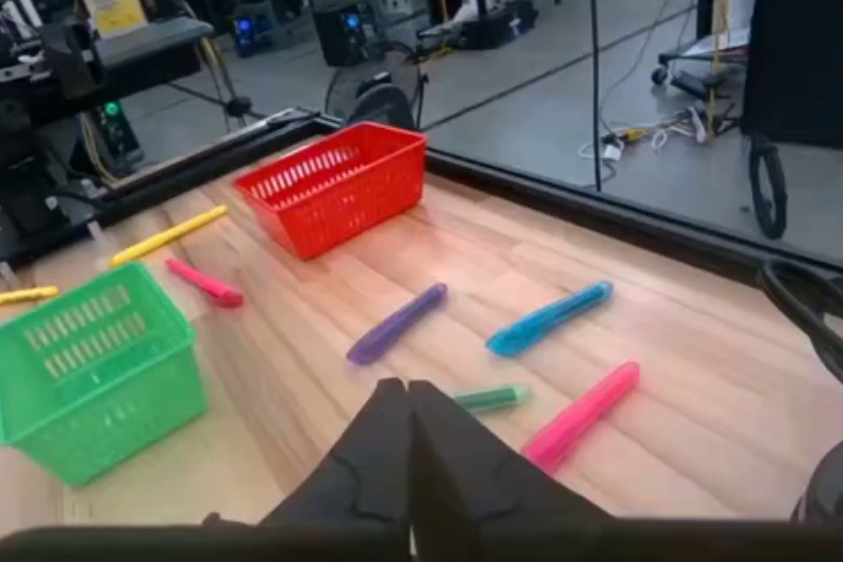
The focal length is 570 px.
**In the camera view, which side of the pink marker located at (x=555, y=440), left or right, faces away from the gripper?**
right

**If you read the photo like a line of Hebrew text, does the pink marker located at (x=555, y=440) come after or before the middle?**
before

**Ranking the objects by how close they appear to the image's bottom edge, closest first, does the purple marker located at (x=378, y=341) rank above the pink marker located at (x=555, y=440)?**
no

